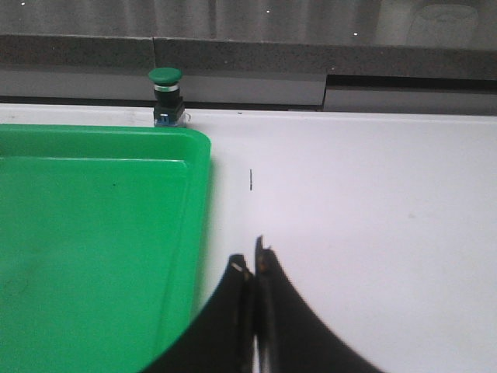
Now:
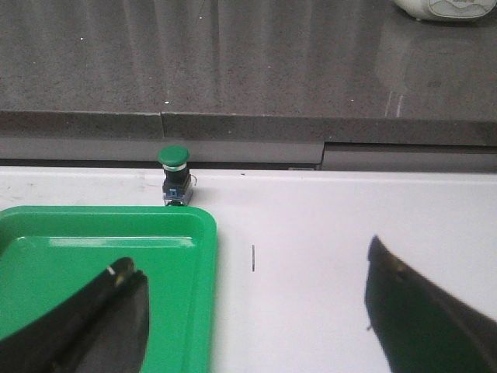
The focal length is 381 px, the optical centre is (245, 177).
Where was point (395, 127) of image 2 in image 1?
[402, 57]
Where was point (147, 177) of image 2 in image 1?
[137, 113]
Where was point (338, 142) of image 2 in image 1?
[341, 77]
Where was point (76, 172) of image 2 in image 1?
[62, 108]
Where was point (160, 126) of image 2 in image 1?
[151, 53]
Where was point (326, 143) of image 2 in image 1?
[328, 78]
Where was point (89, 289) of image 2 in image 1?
on the gripper
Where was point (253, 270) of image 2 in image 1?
[251, 190]
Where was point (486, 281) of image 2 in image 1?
out of view
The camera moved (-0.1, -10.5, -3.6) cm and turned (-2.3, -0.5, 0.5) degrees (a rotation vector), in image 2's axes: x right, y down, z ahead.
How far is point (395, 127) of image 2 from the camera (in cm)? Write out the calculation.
Same point in image 1: (402, 57)
Lens distortion: small
Without the rotation = (402, 57) rotated by (2.3, 0.5, -0.5) degrees = (407, 38)
Disparity in y = 38 - 127 = -89 px
Pixels from centre = 38 - 177 = -139 px
Depth = (focal length · move down - pixels from centre · move ahead) / disparity = (381 · (-10.5) - (-139) · (-3.6)) / (-89) = (-4000.5 - 500.4) / (-89) = -4500.9 / (-89) = 50.6 cm
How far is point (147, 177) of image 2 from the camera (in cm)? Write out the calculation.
Same point in image 1: (137, 113)
Lens distortion: small
Without the rotation = (137, 113) rotated by (2.3, 0.5, -0.5) degrees = (139, 98)
Disparity in y = 98 - 177 = -79 px
Pixels from centre = 98 - 177 = -79 px
Depth = (focal length · move down - pixels from centre · move ahead) / disparity = (381 · (-10.5) - (-79) · (-3.6)) / (-79) = (-4000.5 - 284.4) / (-79) = -4284.9 / (-79) = 54.2 cm
